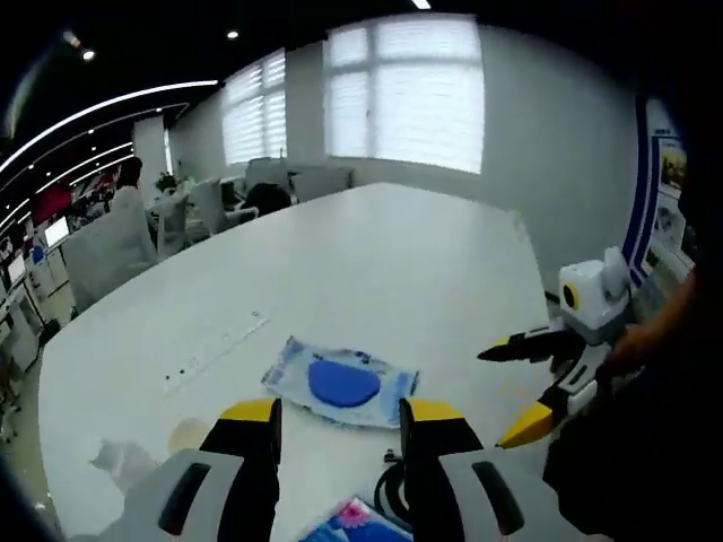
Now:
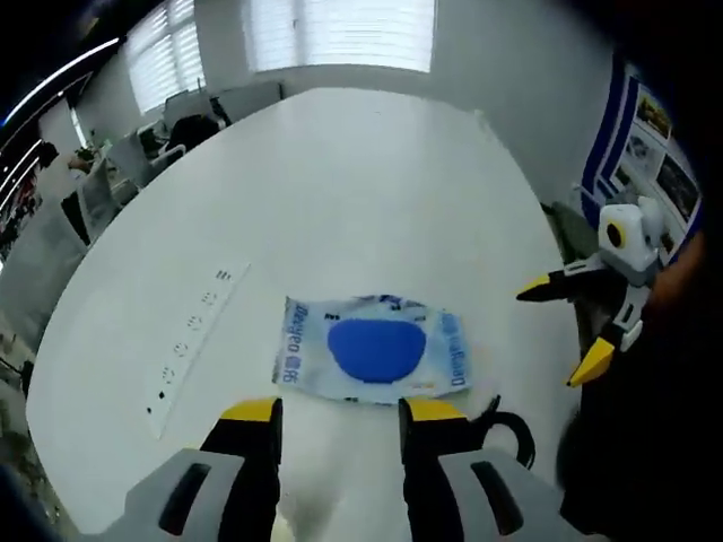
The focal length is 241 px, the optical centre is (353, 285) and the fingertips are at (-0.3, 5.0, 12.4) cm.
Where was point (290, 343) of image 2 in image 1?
[281, 362]
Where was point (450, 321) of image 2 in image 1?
[404, 378]
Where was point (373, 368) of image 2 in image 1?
[332, 394]
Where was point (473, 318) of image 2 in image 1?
[432, 372]
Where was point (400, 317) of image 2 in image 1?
[366, 368]
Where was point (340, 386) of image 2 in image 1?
[304, 398]
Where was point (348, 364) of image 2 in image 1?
[316, 387]
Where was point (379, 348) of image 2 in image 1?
[342, 383]
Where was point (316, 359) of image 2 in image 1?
[295, 378]
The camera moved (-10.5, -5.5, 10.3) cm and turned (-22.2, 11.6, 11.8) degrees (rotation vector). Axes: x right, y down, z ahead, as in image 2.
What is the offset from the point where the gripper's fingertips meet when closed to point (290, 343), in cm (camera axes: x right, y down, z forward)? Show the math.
Match in image 1: (281, 362)
Lens distortion: too large to triangulate
Estimated depth ≈ 27.3 cm
Right of the camera ≈ -7.4 cm
Down from the camera ≈ 7.0 cm
Offset = (right, down, depth) − fingertips = (-7.4, 7.0, 27.3) − (-0.3, 5.0, 12.4) = (-7.1, 2.0, 14.9) cm
Would closing now pinch that exact spot? no
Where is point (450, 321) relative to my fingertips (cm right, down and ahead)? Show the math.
Match in image 1: (404, 378)
Lens distortion: small
Without the rotation = (404, 378) rotated by (22.2, -11.6, -11.8) degrees = (360, 273)
Parallax in x = 360 − 450 = -90 px
Pixels from centre = 360 − 353 = 7 px
Depth = (focal length × move right − pixels from centre × move ahead) / parallax = (241 × (-10.5) − 7 × 10.3) / (-90) = (-2530.5 − 72.1) / (-90) = -2602.6 / (-90) = 28.9 cm
Right of the camera ≈ 12.5 cm
Down from the camera ≈ 4.6 cm
Offset = (right, down, depth) − fingertips = (12.5, 4.6, 28.9) − (-0.3, 5.0, 12.4) = (12.8, -0.4, 16.5) cm
Would closing now pinch that exact spot? no
